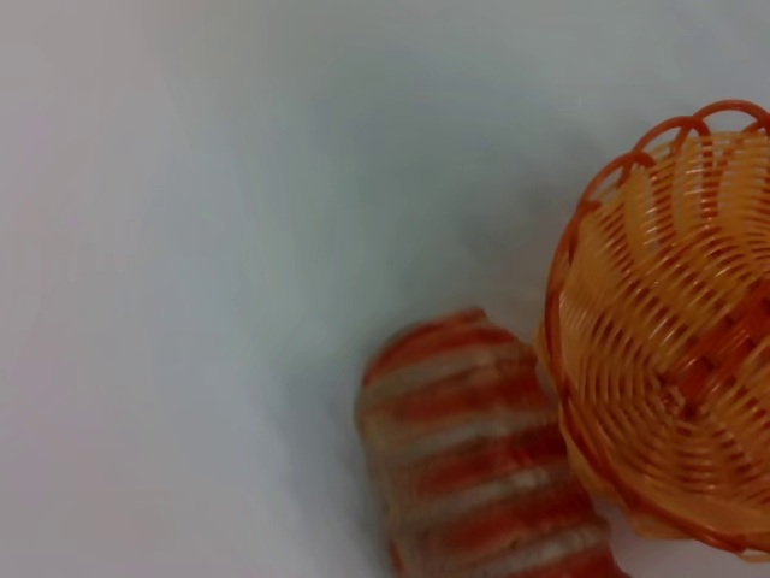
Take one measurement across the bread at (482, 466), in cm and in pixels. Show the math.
Actual size: about 5.3 cm
Edge pixels: (382, 505), (561, 436)
Size in the image = sqrt((561 - 382)^2 + (505 - 436)^2) = 192 px
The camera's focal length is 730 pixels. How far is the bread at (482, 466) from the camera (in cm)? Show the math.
Depth = focal length * actual size / size in the image = 730 * 5.3 / 192 = 20.2 cm
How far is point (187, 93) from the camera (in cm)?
26.3
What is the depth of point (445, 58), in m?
0.294
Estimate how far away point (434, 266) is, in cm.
25.7
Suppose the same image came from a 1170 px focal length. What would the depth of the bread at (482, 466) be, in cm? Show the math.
Depth = focal length * actual size / size in the image = 1170 * 5.3 / 192 = 32.3 cm
